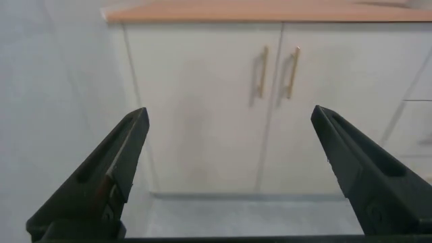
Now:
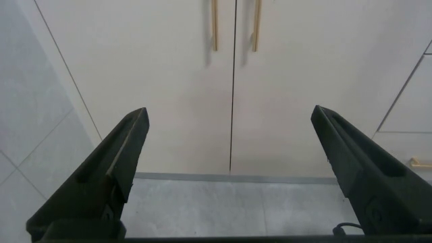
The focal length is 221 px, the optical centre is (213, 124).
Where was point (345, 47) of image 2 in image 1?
[351, 94]
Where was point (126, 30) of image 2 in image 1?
[196, 82]
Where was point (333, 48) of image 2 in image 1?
[342, 95]
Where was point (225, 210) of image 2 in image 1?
[252, 224]
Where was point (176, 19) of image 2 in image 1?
[234, 75]
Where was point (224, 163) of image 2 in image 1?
[252, 183]
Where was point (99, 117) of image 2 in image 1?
[157, 146]
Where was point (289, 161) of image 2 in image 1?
[306, 180]
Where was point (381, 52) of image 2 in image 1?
[375, 97]
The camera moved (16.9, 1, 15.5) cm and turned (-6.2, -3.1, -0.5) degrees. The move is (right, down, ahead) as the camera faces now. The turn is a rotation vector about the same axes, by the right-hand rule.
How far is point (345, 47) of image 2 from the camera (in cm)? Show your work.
Same point in image 1: (351, 94)
Lens distortion: small
With the camera's turn undone = (351, 94) rotated by (6.2, 3.1, 0.5) degrees = (372, 69)
Disparity in x = 372 - 345 = 27 px
Pixels from centre = 372 - 213 = 159 px
Depth = (focal length * move right - pixels from centre * move ahead) / disparity = (221 * 16.9 - 159 * 15.5) / 27 = (3734.9 - 2464.5) / 27 = 1270.4 / 27 = 47.1 cm
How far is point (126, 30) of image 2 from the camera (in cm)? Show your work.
Same point in image 1: (196, 82)
Lens distortion: small
With the camera's turn undone = (196, 82) rotated by (6.2, 3.1, 0.5) degrees = (208, 57)
Disparity in x = 208 - 126 = 82 px
Pixels from centre = 208 - 213 = -5 px
Depth = (focal length * move right - pixels from centre * move ahead) / disparity = (221 * 16.9 - (-5) * 15.5) / 82 = (3734.9 - (-77.5)) / 82 = 3812.4 / 82 = 46.5 cm
